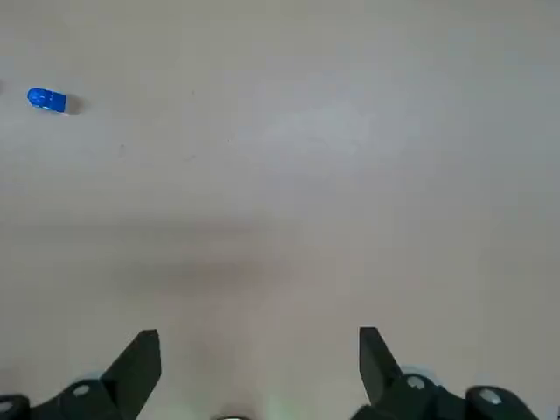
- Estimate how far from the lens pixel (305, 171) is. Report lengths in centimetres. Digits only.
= 62.8
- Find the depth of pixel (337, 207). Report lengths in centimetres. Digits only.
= 63.9
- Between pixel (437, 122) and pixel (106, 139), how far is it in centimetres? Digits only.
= 60.6
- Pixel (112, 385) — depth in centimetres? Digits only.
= 10.7
